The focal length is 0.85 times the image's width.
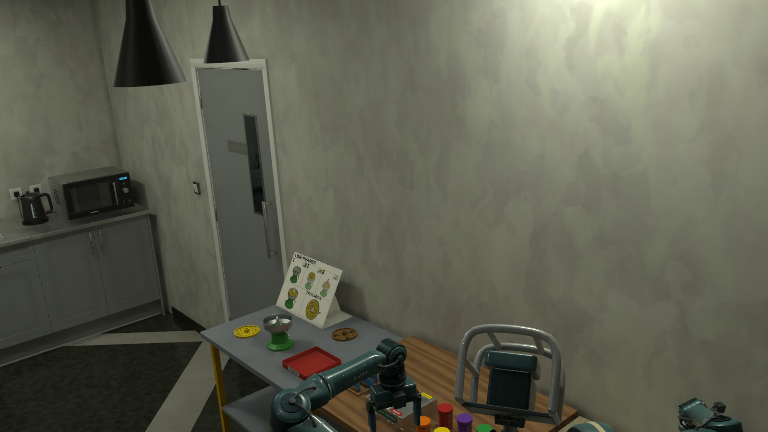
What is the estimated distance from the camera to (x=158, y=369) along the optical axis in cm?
453.2

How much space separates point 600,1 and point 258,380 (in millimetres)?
3253

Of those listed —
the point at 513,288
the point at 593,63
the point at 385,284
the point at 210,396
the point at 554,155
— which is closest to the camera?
the point at 593,63

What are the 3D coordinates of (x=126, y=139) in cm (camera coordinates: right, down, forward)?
(-206.8, -61.4, 529.8)

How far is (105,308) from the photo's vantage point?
5.062m

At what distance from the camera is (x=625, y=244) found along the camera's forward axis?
2098 millimetres

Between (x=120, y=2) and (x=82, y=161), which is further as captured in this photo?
(x=82, y=161)

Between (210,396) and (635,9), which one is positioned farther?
(210,396)

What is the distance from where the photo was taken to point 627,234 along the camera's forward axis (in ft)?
6.840

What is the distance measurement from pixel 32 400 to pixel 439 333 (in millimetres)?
2913

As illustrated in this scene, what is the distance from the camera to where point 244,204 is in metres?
4.015

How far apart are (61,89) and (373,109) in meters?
3.358

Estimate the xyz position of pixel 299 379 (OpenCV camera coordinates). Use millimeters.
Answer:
(-356, 689, 2778)

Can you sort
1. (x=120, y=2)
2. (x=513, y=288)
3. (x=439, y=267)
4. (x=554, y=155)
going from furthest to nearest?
(x=120, y=2) → (x=439, y=267) → (x=513, y=288) → (x=554, y=155)

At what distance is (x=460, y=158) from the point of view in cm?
255.8

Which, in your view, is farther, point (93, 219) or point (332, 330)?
point (93, 219)

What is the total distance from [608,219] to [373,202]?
119.8 cm

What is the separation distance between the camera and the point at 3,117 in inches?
192.62

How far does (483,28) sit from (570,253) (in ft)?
2.772

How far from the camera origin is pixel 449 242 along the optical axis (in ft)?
8.902

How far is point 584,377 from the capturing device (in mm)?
2344

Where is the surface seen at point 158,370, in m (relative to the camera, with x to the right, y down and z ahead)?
(-1.544, 1.058, 4.518)

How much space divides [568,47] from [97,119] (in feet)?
14.292
